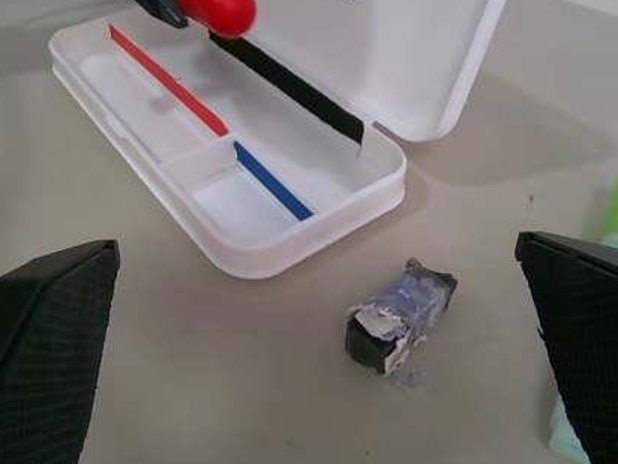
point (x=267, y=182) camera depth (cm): 25.9
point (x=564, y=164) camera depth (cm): 27.5
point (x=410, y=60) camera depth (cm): 24.8
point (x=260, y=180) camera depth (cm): 26.3
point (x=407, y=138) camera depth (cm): 25.7
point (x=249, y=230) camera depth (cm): 24.2
